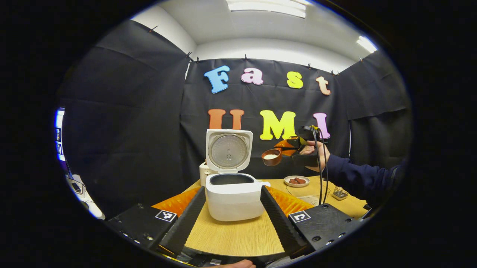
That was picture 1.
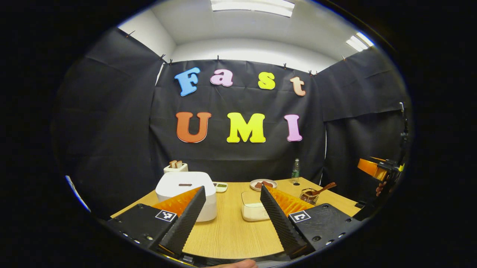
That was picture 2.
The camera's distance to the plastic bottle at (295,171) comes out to 31.0 inches.
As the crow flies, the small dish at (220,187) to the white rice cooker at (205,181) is 13.9 inches.
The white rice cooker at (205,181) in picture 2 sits 17.5 inches from the camera.
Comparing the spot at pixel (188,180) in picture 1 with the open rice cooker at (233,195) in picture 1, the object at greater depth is the spot at pixel (188,180) in picture 1.
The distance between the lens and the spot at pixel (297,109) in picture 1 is 39.6 inches.
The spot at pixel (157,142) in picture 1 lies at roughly 28.7 inches from the camera.
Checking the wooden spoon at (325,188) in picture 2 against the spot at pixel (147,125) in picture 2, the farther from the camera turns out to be the spot at pixel (147,125) in picture 2.
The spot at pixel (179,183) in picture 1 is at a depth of 34.8 inches.
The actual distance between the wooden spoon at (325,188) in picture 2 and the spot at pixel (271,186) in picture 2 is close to 16.3 inches.
